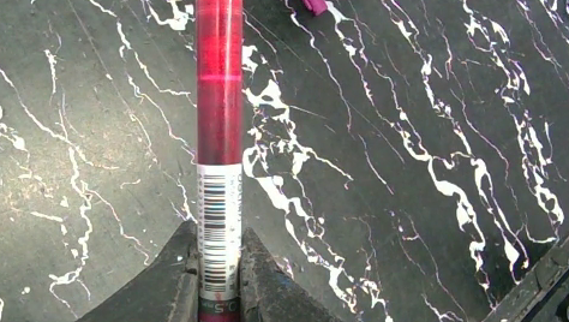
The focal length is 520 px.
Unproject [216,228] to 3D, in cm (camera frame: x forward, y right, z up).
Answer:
(10.9, -1.5, -1.4)

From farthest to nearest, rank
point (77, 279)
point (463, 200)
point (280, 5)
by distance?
point (463, 200), point (280, 5), point (77, 279)

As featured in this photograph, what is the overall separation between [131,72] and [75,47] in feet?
0.12

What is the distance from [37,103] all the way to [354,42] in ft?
0.82

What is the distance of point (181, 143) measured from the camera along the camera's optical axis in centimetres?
33.1

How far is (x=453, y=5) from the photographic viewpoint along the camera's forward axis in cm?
50.2

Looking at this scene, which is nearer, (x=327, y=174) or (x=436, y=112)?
(x=327, y=174)

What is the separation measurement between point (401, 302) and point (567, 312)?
0.18 meters

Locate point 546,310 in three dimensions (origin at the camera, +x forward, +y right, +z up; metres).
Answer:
(0.477, 0.228, -0.131)

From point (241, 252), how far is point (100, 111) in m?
0.23

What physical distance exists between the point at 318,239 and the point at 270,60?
0.13 metres

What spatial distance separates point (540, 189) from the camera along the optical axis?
0.51m

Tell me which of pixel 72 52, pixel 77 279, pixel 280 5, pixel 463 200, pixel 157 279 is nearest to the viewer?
pixel 157 279

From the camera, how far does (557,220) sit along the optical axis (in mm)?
511

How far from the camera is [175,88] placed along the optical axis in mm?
337

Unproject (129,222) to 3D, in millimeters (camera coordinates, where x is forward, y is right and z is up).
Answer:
(302, -93, -37)

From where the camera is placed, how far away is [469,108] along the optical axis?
18.97 inches

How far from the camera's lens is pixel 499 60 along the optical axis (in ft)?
1.70

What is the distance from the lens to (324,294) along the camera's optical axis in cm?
36.2

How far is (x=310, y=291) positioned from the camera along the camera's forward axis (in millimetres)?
357

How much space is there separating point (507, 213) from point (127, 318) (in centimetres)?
45.6

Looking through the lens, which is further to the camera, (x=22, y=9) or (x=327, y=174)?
(x=327, y=174)

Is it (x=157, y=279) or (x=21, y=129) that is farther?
(x=21, y=129)
